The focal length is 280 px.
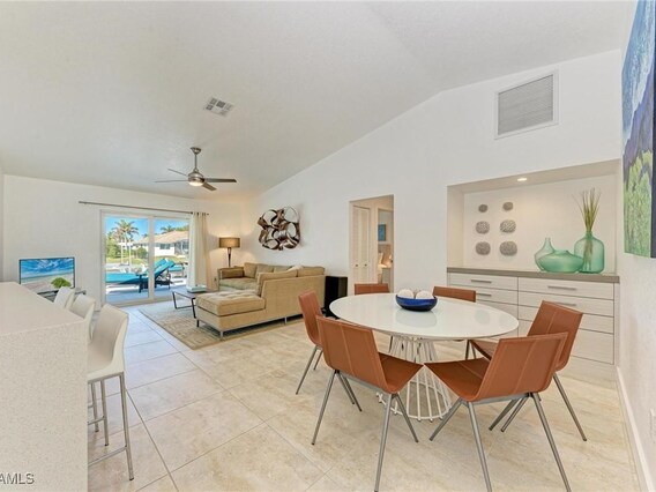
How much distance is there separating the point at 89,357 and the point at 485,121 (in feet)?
13.7

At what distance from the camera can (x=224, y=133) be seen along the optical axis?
154 inches

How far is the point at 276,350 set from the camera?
332cm

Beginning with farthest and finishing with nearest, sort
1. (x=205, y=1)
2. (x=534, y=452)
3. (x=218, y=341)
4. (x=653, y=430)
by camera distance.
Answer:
(x=218, y=341) → (x=205, y=1) → (x=534, y=452) → (x=653, y=430)

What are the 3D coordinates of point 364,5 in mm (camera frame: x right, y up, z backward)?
(292, 1970, -2301)

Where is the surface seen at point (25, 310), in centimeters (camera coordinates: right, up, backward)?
(-132, -28, -120)

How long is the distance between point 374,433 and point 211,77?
3494 mm

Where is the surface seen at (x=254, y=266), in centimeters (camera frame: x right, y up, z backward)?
(-176, -48, -666)

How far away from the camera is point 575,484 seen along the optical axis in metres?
1.51

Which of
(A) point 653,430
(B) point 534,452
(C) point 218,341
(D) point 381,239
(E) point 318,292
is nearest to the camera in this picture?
(A) point 653,430

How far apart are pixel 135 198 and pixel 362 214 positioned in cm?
477

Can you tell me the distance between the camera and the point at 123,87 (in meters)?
2.83

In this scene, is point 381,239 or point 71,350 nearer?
point 71,350

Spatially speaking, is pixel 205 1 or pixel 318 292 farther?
pixel 318 292

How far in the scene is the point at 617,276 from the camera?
102 inches

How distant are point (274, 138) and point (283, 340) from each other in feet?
9.75

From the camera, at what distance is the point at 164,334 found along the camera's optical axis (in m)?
3.91

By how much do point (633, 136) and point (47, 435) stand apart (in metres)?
3.01

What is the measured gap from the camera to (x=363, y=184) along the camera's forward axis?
4648 mm

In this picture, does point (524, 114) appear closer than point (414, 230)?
Yes

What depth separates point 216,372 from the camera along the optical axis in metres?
2.74

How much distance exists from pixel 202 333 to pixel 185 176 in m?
2.99

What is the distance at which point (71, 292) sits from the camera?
7.09 feet
